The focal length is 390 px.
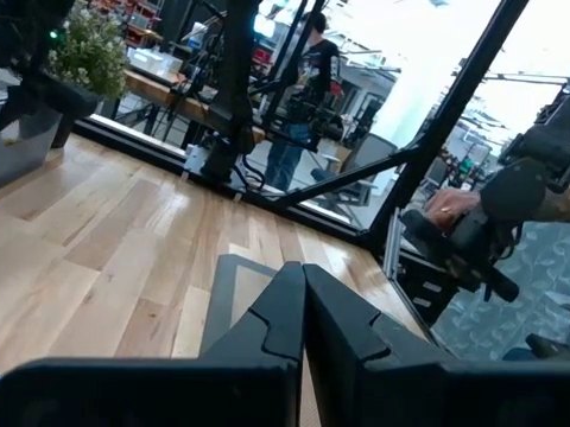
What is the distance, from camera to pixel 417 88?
3833 millimetres

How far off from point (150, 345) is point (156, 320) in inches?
1.31

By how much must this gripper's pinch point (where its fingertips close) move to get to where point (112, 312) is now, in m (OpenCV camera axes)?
(-0.161, 0.069, 0.227)

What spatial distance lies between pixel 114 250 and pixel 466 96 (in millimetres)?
663

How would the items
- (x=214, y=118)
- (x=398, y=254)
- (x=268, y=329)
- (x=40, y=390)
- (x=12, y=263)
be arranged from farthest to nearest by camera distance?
1. (x=398, y=254)
2. (x=214, y=118)
3. (x=12, y=263)
4. (x=268, y=329)
5. (x=40, y=390)

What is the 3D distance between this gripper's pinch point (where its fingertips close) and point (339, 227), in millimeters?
700

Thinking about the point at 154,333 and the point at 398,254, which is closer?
the point at 154,333

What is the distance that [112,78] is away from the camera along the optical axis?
1.763 ft

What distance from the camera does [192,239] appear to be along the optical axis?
52.8 cm

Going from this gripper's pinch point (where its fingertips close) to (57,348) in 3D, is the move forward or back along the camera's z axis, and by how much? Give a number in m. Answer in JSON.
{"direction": "forward", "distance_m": 0.170}

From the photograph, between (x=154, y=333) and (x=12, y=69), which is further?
(x=12, y=69)

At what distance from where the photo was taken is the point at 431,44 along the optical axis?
3.693m

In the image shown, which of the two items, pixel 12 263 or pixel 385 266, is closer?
pixel 12 263

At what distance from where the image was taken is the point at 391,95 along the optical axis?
3.887 m

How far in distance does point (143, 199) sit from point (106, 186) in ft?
0.179

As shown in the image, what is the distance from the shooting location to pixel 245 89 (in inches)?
26.63

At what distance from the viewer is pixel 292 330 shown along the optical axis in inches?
2.63

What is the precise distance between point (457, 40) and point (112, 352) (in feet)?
13.590

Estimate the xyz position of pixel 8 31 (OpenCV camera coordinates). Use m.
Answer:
(-0.265, -0.175, 0.359)

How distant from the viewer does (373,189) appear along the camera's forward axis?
2.735 feet

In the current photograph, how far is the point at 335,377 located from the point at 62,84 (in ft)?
1.500

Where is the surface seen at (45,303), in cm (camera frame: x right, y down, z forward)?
(-20.1, 7.5, 31.3)

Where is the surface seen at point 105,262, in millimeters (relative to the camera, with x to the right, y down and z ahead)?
(-188, 51, 394)

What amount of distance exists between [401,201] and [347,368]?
779 millimetres

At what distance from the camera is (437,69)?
3762 millimetres

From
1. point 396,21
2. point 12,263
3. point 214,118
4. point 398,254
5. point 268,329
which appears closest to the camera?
point 268,329

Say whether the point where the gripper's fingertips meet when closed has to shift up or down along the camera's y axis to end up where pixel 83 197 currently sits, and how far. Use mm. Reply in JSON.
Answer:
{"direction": "up", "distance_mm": 41}
